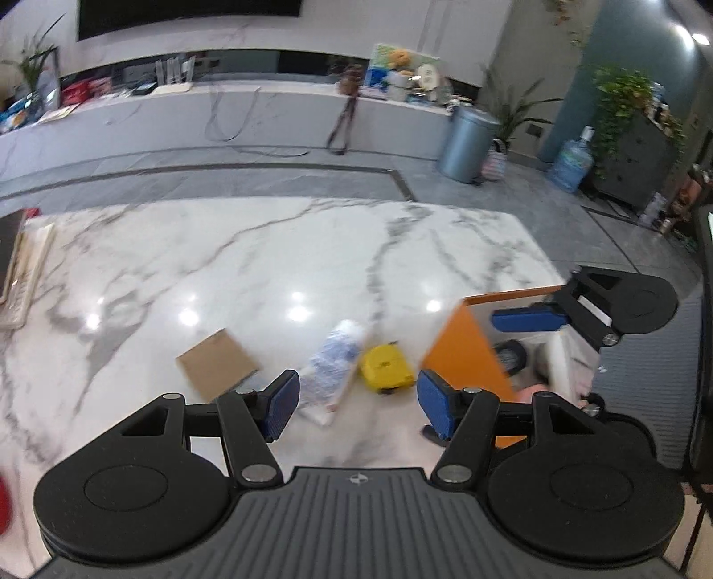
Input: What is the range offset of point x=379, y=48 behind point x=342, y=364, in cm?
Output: about 109 centimetres
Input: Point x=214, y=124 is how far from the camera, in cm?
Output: about 133 centimetres
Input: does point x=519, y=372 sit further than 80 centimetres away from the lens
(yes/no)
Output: no
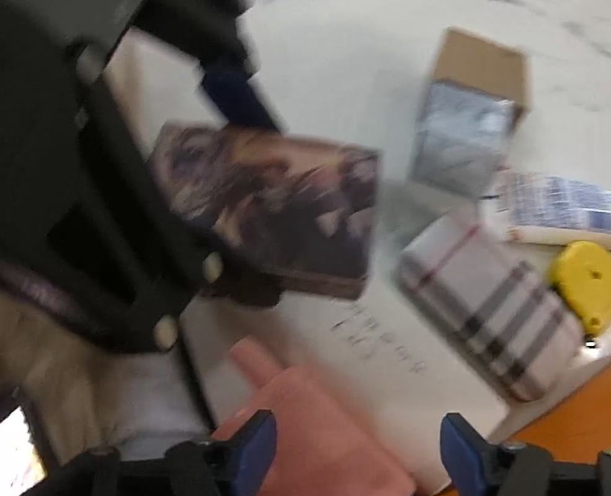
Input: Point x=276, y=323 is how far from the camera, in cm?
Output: about 20 centimetres
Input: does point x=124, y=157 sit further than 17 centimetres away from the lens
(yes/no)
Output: no
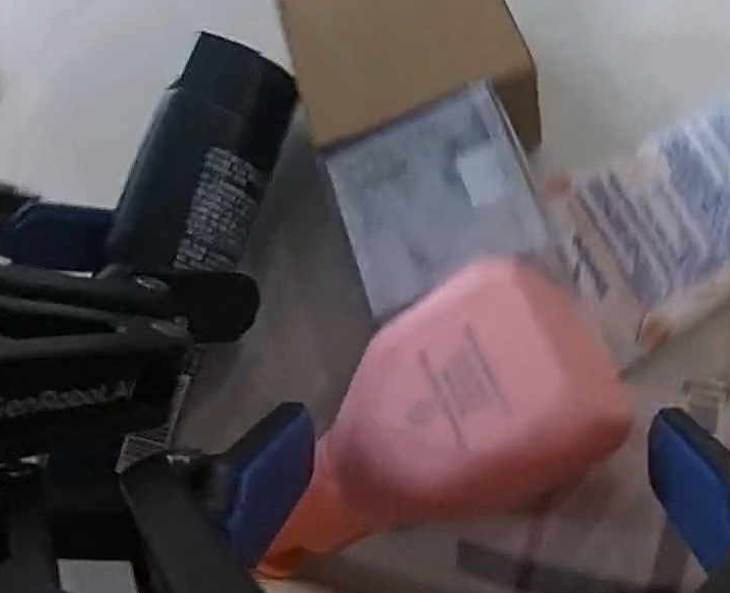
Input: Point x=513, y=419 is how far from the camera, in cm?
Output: about 12 centimetres
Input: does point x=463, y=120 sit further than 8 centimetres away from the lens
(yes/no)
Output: yes
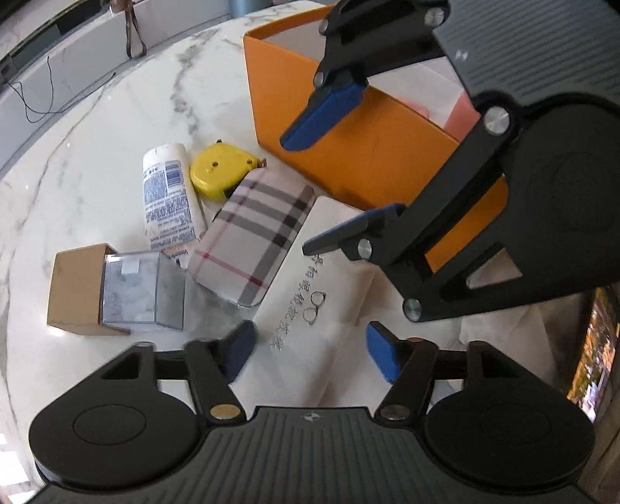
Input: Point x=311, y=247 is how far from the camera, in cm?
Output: about 13 centimetres
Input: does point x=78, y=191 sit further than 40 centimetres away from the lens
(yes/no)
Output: no
